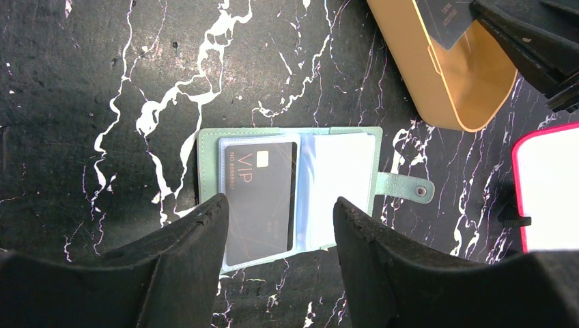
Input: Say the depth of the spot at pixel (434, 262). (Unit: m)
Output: Close to 0.068 m.
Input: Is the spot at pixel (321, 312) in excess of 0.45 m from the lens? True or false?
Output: False
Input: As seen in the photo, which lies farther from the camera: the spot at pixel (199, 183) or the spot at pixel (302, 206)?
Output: Probably the spot at pixel (302, 206).
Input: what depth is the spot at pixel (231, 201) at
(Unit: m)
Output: It's 0.196 m away.
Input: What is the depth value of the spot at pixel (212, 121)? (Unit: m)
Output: Roughly 0.190 m from the viewpoint.
